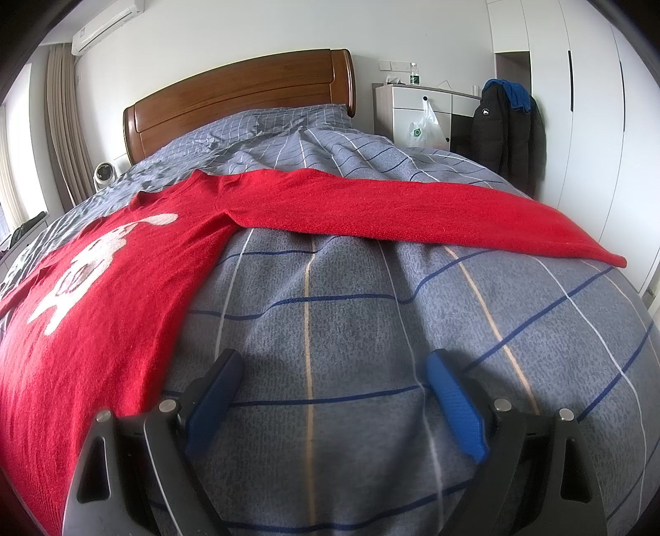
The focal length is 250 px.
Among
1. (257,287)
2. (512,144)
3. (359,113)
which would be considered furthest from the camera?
(359,113)

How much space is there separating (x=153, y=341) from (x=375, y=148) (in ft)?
1.19

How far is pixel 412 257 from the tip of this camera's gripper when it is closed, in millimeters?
70

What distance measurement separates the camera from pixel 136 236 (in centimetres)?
20.7

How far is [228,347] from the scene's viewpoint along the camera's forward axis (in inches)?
4.15

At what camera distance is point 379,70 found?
1.32m

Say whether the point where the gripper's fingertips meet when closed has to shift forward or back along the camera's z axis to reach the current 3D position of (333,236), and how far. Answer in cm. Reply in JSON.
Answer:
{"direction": "forward", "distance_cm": 4.0}

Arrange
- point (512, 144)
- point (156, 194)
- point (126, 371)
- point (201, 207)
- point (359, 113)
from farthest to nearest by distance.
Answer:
point (359, 113)
point (512, 144)
point (156, 194)
point (201, 207)
point (126, 371)

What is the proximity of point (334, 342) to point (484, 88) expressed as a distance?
1.85m

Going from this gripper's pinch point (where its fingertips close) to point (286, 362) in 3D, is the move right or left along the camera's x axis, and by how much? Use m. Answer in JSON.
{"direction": "left", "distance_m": 0.020}

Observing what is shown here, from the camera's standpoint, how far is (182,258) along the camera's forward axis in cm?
15.6

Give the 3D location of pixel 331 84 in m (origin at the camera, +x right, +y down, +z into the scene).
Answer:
(-0.015, -1.290, 1.290)

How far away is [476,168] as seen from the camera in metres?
0.27

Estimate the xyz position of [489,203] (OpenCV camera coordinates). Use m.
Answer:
(0.126, -0.064, 0.172)

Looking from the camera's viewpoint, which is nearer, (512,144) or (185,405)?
(185,405)

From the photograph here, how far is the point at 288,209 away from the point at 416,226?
0.10 m

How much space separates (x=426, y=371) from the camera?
0.307 ft

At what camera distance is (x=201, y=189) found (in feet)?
0.95

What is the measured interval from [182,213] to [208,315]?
0.586ft

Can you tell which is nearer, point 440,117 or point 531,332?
point 531,332

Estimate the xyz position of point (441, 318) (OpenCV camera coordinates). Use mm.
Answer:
(50, 17, 110)

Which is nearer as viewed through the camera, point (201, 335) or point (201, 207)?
point (201, 335)

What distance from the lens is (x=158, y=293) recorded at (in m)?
0.13

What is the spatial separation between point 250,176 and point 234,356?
281mm

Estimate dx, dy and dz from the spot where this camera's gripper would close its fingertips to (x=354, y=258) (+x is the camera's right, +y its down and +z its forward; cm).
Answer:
(1.1, -5.0, 1.7)

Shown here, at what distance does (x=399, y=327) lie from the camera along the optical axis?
0.11 metres

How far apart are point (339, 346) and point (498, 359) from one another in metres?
0.07
